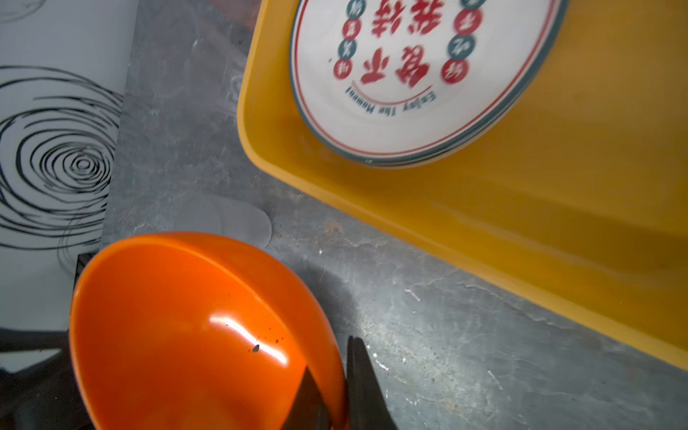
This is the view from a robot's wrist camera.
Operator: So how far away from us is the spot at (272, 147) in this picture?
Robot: 0.226 m
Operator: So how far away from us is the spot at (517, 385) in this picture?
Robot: 0.187 m
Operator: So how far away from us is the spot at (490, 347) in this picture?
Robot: 0.195 m
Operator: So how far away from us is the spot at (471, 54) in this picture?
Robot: 0.172 m
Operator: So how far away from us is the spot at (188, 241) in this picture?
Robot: 0.075 m
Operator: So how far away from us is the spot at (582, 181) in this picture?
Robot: 0.166 m
